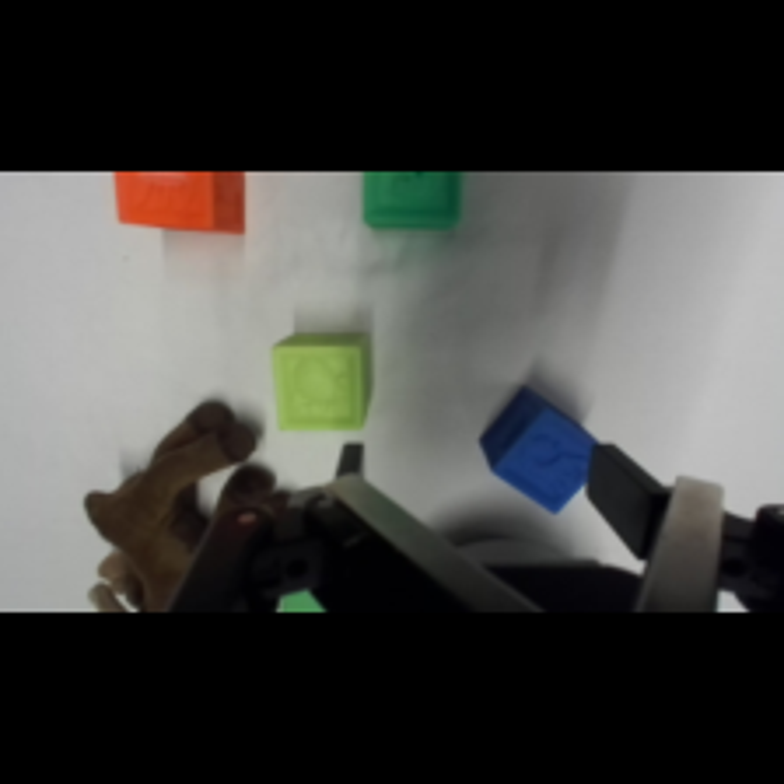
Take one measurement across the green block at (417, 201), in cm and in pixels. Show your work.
Real size: about 5.5 cm
Opposite edges: (362, 201), (460, 201)
Apparent size = 460 - 362 = 98 px
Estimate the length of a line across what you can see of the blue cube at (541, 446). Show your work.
Real size: about 5.4 cm
Opposite edges: (515, 484), (564, 415)
Apparent size = sqrt((564 - 515)^2 + (484 - 415)^2) = 85 px
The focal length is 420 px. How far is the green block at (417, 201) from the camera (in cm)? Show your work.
Depth = focal length * real size / apparent size = 420 * 5.5 / 98 = 23.6 cm
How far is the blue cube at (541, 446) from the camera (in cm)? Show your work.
Depth = focal length * real size / apparent size = 420 * 5.4 / 85 = 26.7 cm
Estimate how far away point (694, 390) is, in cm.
31.3
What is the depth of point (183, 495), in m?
0.334
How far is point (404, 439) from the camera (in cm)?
32.8
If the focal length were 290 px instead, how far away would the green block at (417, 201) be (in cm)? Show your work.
Depth = focal length * real size / apparent size = 290 * 5.5 / 98 = 16.3 cm
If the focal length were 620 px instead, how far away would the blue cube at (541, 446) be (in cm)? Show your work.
Depth = focal length * real size / apparent size = 620 * 5.4 / 85 = 39.4 cm
